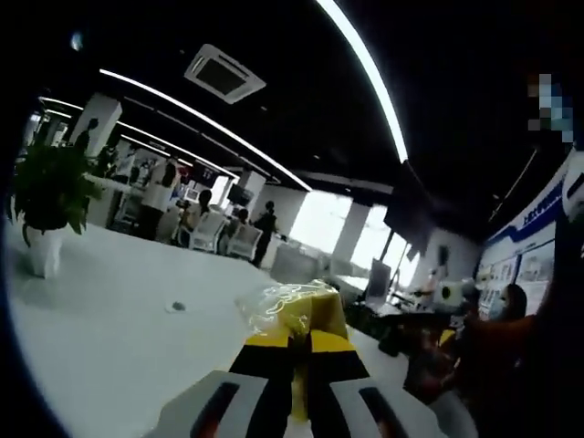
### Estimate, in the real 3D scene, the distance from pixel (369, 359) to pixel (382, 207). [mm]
4138 millimetres.

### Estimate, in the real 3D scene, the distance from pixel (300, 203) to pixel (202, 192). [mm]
3193 millimetres.

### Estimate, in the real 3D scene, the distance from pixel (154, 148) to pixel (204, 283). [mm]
6215 millimetres.

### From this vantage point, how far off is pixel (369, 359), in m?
0.540 metres.

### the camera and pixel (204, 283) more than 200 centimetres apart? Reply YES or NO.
NO.

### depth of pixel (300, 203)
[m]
5.261 metres.

